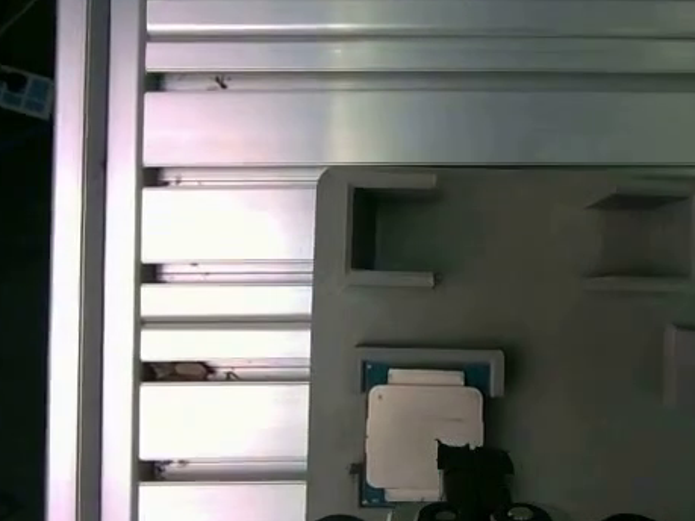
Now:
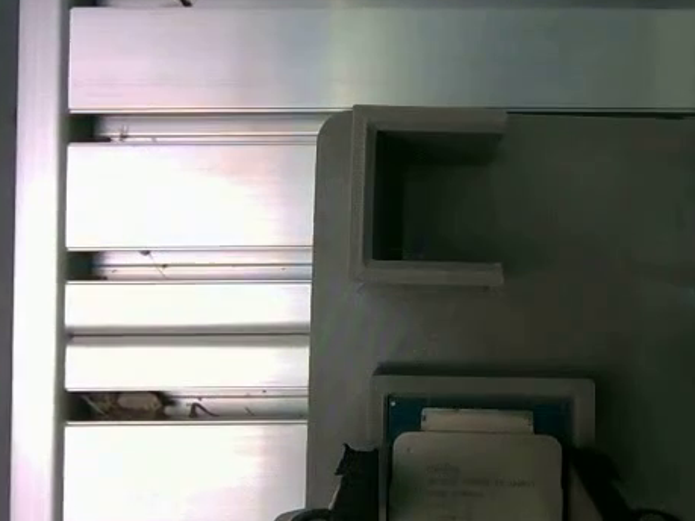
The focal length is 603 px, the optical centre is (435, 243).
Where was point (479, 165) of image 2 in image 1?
[428, 204]
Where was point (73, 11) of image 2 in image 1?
[146, 95]
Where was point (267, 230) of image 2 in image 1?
[279, 248]
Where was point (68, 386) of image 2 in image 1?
[142, 358]
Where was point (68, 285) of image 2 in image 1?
[142, 287]
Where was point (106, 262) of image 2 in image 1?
[166, 271]
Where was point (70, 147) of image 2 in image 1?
[144, 191]
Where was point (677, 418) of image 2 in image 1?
[567, 380]
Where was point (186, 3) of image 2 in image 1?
[224, 86]
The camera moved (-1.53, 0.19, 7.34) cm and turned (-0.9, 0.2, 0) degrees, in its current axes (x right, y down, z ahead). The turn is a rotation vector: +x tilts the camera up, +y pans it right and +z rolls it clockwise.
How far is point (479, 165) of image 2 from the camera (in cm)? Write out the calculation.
Match in image 1: (428, 204)
Lens distortion: small
Without the rotation = (428, 204) rotated by (0.9, -0.2, 0) degrees = (426, 194)
Parallax in x = 426 - 479 = -53 px
Pixels from centre = 426 - 435 = -9 px
Depth = (focal length * move right - pixels from centre * move ahead) / parallax = (603 * (-1.53) - (-9) * 7.34) / (-53) = (-922.59 - (-66.06)) / (-53) = -856.53 / (-53) = 16.2 cm
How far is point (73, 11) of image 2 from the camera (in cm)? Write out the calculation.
Match in image 1: (146, 95)
Lens distortion: small
Without the rotation = (146, 95) rotated by (0.9, -0.2, 0) degrees = (142, 85)
Parallax in y = 85 - 11 = 74 px
Pixels from centre = 85 - 243 = -158 px
Depth = (focal length * move down - pixels from centre * move ahead) / parallax = (603 * 0.19 - (-158) * 7.34) / 74 = (114.57 - (-1159.72)) / 74 = 1274.29 / 74 = 17.2 cm
